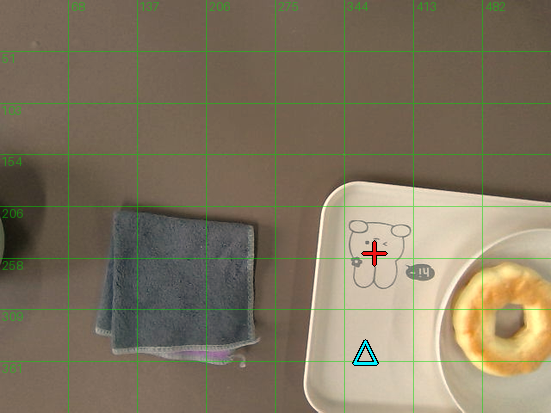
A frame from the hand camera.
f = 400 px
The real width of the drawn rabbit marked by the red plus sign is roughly 5.0 cm.
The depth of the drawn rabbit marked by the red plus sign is 37.2 cm.
